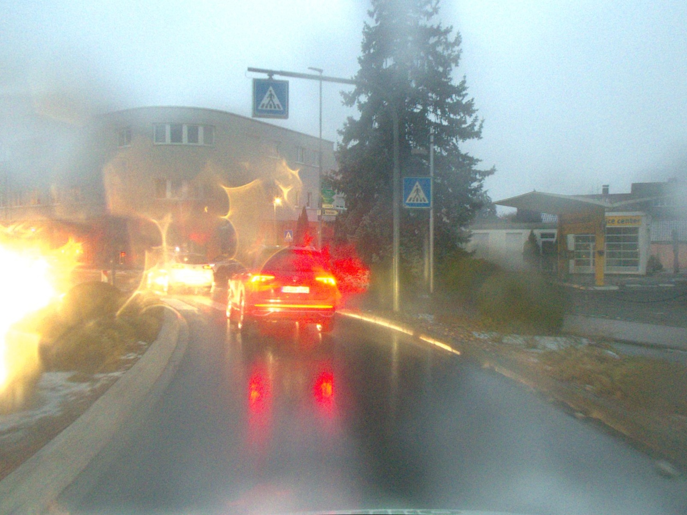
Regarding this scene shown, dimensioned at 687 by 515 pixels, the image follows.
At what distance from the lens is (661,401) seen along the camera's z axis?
22.3 ft

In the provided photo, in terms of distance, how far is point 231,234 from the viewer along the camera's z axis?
2097 inches

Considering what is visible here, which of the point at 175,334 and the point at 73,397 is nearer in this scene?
the point at 73,397

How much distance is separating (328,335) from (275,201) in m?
42.6

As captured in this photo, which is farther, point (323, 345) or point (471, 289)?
point (471, 289)

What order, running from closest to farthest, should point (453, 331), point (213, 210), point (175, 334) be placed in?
point (175, 334) < point (453, 331) < point (213, 210)

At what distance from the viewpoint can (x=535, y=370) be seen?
8.68 meters

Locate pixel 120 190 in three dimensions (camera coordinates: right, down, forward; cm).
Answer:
(-516, -149, 1630)

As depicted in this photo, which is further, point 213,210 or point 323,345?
point 213,210

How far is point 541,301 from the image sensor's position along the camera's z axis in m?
14.4

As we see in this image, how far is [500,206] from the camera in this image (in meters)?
37.4

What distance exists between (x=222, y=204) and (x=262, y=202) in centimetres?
482

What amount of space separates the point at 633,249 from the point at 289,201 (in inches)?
1030

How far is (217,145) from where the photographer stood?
48.0 m

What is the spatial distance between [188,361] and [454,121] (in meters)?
23.3

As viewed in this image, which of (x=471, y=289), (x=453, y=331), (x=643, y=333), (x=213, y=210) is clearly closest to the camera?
(x=453, y=331)

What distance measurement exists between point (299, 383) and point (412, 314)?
5466mm

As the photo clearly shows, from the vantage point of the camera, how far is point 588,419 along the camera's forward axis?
22.3ft

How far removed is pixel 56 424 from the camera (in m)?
5.85

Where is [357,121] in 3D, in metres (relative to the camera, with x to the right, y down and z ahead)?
(0.63, -5.66, 30.21)

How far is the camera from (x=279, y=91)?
53.6ft

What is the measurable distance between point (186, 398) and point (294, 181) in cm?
5013

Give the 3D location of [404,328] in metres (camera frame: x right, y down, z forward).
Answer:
(1.27, 1.42, 14.48)
